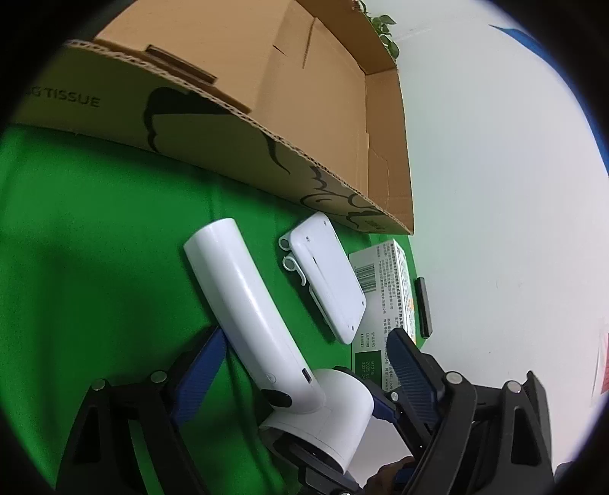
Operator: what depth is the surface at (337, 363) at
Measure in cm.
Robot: 21.0 centimeters
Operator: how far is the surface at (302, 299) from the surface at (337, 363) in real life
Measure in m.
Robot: 0.079 meters
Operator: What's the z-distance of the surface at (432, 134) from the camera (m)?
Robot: 0.657 meters
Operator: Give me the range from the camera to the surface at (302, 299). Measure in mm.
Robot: 188 millimeters
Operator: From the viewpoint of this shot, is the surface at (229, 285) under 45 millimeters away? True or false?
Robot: False
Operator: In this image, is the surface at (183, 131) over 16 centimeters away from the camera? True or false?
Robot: False
